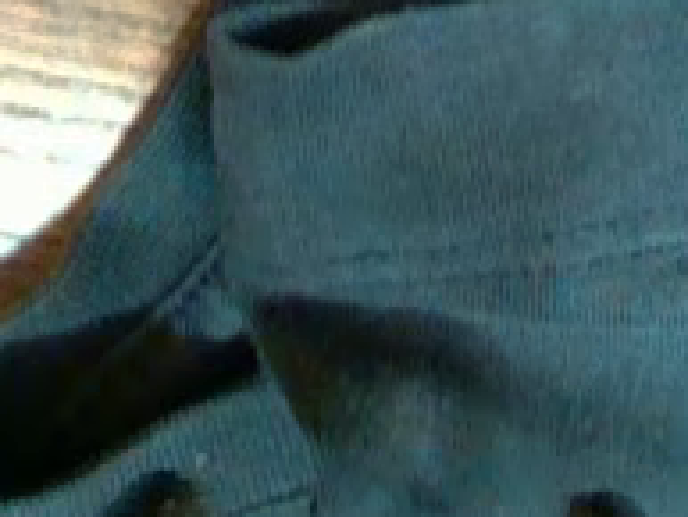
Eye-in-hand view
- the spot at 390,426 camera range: 132 mm
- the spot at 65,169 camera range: 119 mm
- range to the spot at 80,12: 111 mm
